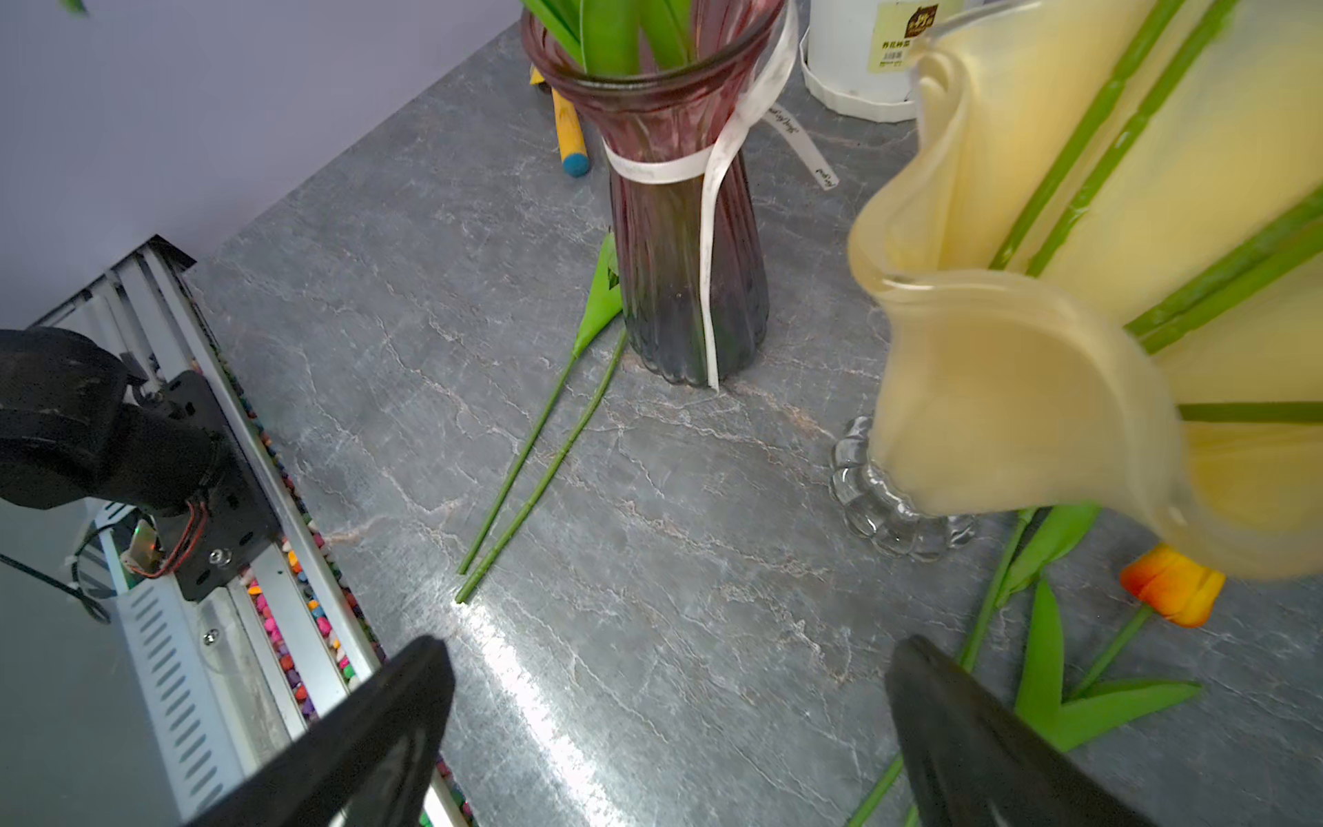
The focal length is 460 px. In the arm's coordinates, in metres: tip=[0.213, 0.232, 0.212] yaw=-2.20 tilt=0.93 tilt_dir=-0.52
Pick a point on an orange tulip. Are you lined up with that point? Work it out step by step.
Orange tulip: at (1164, 578)
Where the gripper would land, going straight down: (712, 654)
Gap right in the picture: about 0.230 m
Gap up in the picture: about 0.035 m
Picture right, in the arm's axes = (cos(yaw), sin(yaw)) = (cos(-2.20), sin(-2.20)) = (-0.589, -0.808)
Picture up, in the arm's axes = (-sin(yaw), cos(yaw)) = (0.808, -0.589)
Move = gap right * picture right + gap up * picture up = 0.230 * (-0.589, -0.808) + 0.035 * (0.808, -0.589) = (-0.107, -0.206) m
New position = tip + move = (0.213, 0.232) + (-0.107, -0.206) = (0.106, 0.026) m
Distance to move = sqrt((-0.107)^2 + (-0.206)^2) = 0.232 m
Lined up (within 0.02 m)? 0.232 >= 0.02, so no
